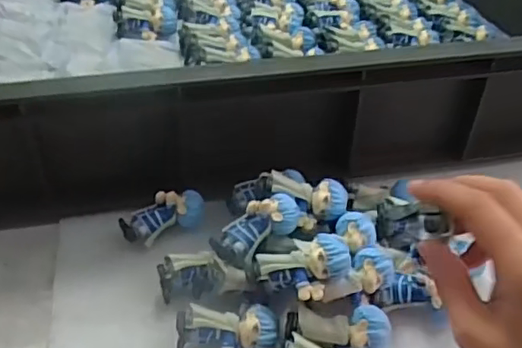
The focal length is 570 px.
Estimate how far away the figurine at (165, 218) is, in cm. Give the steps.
Edge pixels: (122, 232), (202, 198)
True span: about 6.5 cm
Span in the image = sqrt((202 - 122)^2 + (232 - 198)^2) = 87 px
Distance = focal length * true span / span in the image = 570 * 6.5 / 87 = 42.6 cm
